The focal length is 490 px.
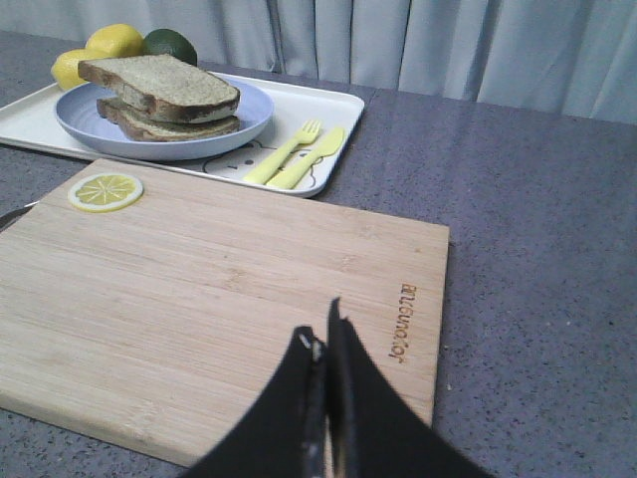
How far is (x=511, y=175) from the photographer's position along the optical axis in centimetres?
53.1

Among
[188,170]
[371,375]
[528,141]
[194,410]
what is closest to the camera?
[371,375]

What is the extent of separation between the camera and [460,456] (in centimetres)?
6.5

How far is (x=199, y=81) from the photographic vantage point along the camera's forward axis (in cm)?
52.5

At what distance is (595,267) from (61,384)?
0.40 metres

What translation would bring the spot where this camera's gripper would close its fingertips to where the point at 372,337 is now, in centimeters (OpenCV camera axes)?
(3.3, 3.6, 18.8)

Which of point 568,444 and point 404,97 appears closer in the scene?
point 568,444

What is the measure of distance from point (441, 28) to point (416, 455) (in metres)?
0.69

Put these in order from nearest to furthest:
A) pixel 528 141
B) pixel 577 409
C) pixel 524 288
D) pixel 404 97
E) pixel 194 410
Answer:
pixel 194 410 < pixel 577 409 < pixel 524 288 < pixel 528 141 < pixel 404 97

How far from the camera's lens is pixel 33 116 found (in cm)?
56.6

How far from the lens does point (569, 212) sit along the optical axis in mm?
476

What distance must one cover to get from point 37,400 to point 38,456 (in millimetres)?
27

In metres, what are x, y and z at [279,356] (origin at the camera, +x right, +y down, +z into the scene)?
(-0.021, 0.076, 0.289)

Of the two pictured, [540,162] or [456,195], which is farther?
[540,162]

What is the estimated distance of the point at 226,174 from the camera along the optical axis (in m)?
0.49

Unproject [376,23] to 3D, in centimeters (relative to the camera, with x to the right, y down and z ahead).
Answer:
(8.5, -28.2, 68.1)

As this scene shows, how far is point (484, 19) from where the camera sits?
0.65m

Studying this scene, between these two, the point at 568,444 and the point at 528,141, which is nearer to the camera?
the point at 568,444

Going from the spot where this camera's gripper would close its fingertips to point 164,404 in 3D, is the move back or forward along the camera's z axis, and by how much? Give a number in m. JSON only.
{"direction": "forward", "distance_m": 0.144}

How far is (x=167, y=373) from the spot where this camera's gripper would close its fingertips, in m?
0.19

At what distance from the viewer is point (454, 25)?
0.67 meters

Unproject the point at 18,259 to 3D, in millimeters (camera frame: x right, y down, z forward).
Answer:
(-208, 22, 346)

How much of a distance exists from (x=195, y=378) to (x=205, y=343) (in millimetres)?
25

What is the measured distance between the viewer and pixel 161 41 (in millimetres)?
628

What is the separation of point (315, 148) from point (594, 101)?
0.41 meters

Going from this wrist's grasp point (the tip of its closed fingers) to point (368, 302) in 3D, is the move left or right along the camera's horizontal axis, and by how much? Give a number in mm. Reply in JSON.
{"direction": "right", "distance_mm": 33}

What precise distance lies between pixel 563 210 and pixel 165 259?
0.37m
